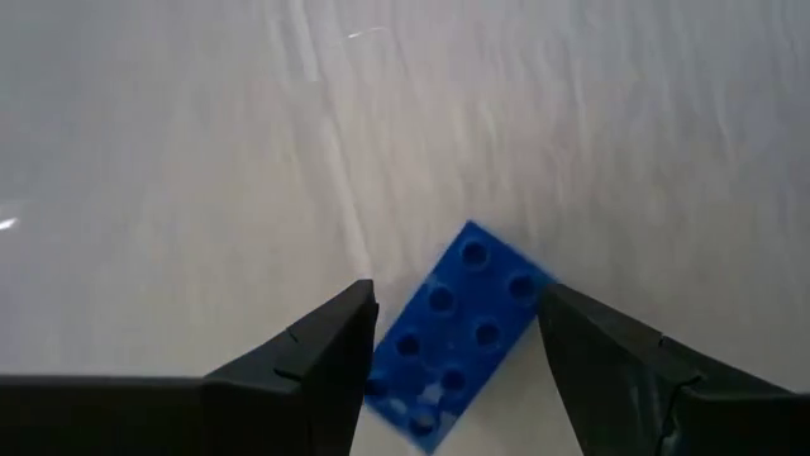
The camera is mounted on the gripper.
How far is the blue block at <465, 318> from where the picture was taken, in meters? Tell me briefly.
The depth of the blue block at <465, 318> is 0.107 meters.

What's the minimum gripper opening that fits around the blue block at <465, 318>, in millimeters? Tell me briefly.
Measured across, the blue block at <465, 318> comes to 28 millimeters.

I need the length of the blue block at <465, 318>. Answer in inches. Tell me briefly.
Lengthwise, the blue block at <465, 318> comes in at around 2.2 inches.

